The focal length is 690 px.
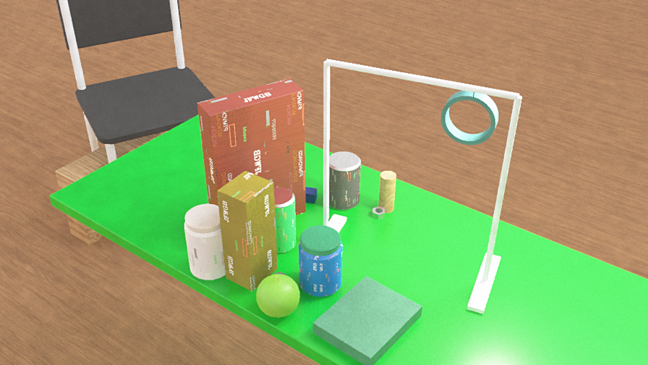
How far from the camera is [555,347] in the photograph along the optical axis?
119.3cm

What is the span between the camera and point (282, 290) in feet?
3.975

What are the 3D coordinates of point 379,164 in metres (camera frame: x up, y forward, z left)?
(0.079, 2.975, -0.238)

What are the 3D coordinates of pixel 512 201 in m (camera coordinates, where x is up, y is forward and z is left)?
(-0.076, 2.754, -0.749)

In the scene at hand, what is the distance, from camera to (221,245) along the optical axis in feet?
4.234

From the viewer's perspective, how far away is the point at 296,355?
2.103m

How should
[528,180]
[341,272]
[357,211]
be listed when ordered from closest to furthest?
[341,272], [357,211], [528,180]

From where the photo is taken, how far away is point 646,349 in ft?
3.907

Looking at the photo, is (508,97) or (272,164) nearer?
(508,97)

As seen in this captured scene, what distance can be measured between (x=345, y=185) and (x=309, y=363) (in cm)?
81.4

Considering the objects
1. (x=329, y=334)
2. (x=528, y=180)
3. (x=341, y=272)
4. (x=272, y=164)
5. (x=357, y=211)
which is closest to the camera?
(x=329, y=334)

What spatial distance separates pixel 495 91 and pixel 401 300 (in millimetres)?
409

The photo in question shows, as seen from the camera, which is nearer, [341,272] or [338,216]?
[341,272]

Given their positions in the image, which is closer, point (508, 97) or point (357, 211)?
point (508, 97)

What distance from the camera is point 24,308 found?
2.261 metres

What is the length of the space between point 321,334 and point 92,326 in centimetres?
124.6

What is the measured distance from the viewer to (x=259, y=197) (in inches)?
47.93

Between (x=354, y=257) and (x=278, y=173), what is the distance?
22.8 cm

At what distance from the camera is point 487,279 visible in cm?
131.0

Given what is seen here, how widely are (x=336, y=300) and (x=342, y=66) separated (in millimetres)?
430

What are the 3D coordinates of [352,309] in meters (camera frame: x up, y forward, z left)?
(-0.225, 1.230, -0.051)

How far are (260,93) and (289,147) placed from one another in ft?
0.427

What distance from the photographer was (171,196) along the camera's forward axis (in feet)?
5.097
